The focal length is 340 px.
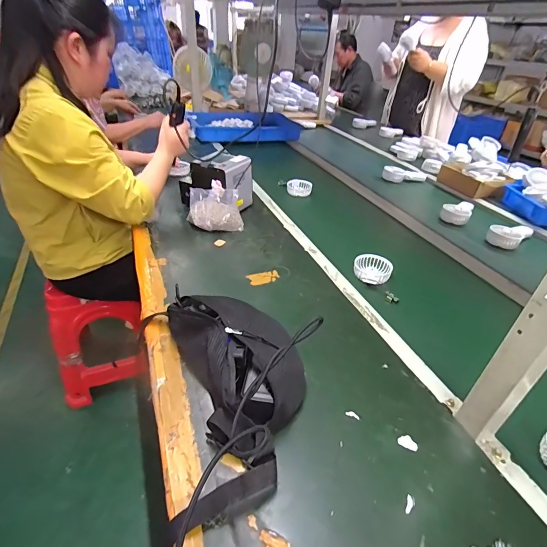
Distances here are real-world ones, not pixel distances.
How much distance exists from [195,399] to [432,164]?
56.25 inches

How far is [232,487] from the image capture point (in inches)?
15.23

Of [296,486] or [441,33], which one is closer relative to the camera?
[296,486]

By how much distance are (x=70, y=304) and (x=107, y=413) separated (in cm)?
40.9

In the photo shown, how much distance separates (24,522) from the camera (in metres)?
0.939

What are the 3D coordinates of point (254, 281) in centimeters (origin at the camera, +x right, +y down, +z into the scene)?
(-4.3, 1.8, 75.5)

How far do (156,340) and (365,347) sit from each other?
0.369m

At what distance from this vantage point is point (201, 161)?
37.33 inches

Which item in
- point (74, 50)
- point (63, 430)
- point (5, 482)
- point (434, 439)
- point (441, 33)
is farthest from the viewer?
point (441, 33)

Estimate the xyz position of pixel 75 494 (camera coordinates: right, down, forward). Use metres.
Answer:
(-0.588, 0.658, 1.003)

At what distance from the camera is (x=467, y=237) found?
107.4cm

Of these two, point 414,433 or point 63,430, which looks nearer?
point 414,433

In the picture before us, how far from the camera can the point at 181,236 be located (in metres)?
0.912

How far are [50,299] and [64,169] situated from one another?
0.456 meters

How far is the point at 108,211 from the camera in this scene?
0.866m

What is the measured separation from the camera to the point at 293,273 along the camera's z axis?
0.778 m

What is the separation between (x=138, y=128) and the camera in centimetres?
158.9

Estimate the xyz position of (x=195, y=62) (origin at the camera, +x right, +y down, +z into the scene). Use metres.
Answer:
(-0.391, -1.058, 1.757)

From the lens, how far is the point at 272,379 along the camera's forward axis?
47.6cm

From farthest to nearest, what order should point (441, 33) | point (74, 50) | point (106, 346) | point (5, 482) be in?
point (441, 33) > point (106, 346) > point (5, 482) > point (74, 50)

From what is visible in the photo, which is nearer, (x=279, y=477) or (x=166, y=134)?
(x=279, y=477)

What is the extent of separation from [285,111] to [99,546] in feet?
7.493

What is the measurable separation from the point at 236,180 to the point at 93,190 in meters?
0.353
